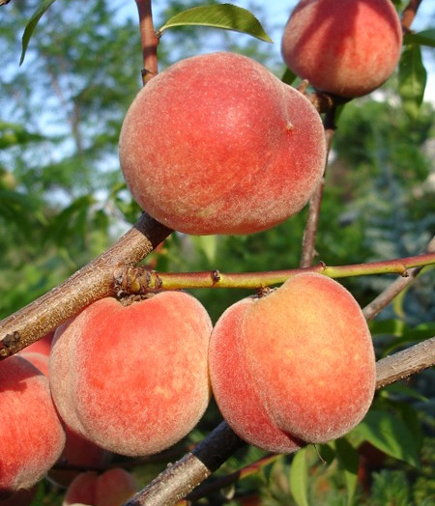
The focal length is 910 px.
From the viewpoint of this photo, the sunlit leaf near (219,19) is 42 centimetres away.
From the viewpoint of this photo, point (202,107) is 35 centimetres away.
From the viewpoint of this photo, point (154,151) is 36 centimetres away.
From the viewpoint of this photo, the ripe peach near (221,147) is 35 centimetres away.
